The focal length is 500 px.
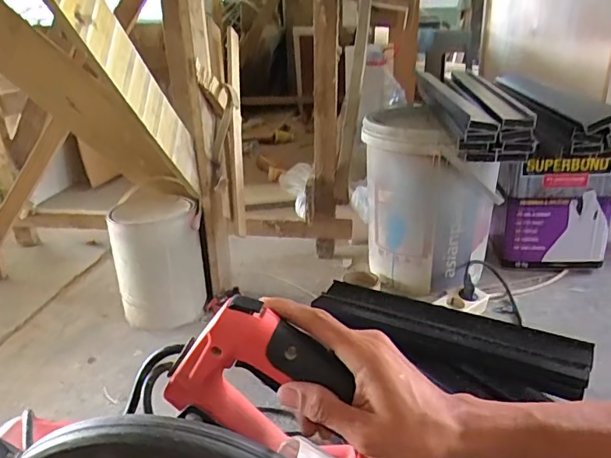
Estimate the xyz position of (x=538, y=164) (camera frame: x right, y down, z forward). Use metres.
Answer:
(0.470, -0.130, 1.012)

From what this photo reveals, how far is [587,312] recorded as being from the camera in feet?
3.316

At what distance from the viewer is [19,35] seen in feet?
3.237

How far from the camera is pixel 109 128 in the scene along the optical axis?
103.6 cm

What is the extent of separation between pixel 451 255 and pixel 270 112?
1.881 metres

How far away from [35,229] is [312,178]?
2.666 feet

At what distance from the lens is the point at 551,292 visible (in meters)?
1.082

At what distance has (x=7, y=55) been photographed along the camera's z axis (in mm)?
1023

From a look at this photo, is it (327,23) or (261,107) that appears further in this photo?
(261,107)

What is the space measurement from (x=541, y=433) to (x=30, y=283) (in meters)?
1.194

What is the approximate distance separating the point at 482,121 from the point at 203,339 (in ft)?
1.744

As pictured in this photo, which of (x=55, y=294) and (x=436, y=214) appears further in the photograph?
(x=55, y=294)

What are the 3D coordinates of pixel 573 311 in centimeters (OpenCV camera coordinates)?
(54.7, 16.8, 102.1)

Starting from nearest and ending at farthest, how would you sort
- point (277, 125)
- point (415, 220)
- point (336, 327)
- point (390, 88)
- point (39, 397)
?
point (336, 327)
point (39, 397)
point (415, 220)
point (390, 88)
point (277, 125)

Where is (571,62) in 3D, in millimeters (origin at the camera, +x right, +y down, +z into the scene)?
(744, -465, 1400)

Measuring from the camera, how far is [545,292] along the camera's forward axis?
108.2cm

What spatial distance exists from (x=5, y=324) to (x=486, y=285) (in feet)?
3.292

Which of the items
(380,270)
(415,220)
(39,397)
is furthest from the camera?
(380,270)

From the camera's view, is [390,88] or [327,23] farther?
[390,88]

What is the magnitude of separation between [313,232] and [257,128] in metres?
1.485

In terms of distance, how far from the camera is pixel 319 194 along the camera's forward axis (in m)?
1.149

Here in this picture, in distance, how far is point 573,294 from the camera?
1.065m

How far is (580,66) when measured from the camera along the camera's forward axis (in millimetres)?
1432
